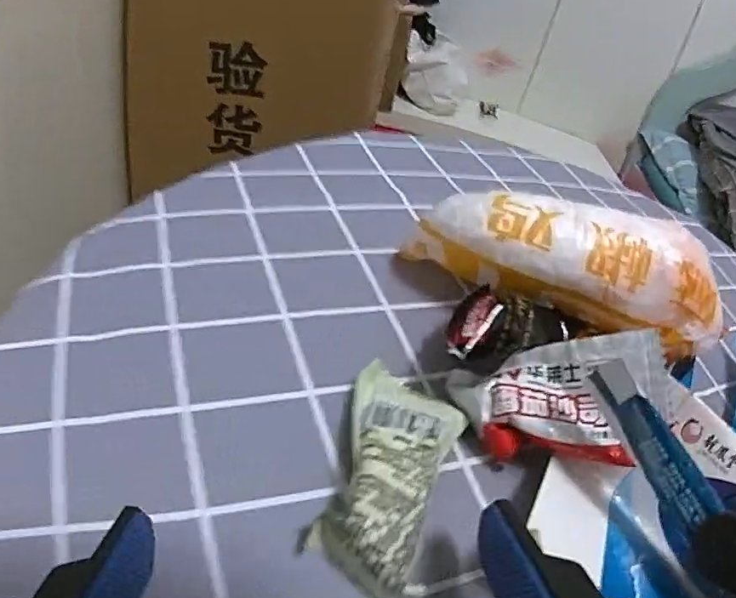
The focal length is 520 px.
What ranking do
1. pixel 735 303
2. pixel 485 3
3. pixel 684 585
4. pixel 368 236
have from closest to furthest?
pixel 684 585
pixel 368 236
pixel 735 303
pixel 485 3

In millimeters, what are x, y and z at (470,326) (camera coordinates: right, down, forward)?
(33, 8, 169)

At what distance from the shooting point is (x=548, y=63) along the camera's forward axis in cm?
135.8

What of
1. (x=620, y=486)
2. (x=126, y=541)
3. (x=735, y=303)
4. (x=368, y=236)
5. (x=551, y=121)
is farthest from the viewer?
(x=551, y=121)

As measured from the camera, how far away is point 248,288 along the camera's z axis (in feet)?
0.62

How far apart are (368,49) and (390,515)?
0.80 metres

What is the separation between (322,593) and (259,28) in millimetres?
848

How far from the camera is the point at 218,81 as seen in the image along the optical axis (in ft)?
2.72

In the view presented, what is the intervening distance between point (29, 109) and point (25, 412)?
70.1 cm

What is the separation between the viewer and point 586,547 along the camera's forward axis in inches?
4.60

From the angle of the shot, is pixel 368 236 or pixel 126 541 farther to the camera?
pixel 368 236

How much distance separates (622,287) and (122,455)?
0.17 meters

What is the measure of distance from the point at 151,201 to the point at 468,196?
0.14m

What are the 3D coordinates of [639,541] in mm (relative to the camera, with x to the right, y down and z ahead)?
(80, 65, 124)

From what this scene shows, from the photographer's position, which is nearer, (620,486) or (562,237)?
(620,486)

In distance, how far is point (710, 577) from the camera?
0.336 ft

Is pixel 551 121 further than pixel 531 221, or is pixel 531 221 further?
pixel 551 121

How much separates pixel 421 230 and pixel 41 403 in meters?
0.14

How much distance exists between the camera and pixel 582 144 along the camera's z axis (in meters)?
1.44

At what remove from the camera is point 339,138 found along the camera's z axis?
11.85 inches

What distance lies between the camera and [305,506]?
0.426ft

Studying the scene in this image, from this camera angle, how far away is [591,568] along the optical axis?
0.364ft

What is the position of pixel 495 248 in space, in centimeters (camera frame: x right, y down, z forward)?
(4.4, -1.8, 17.7)
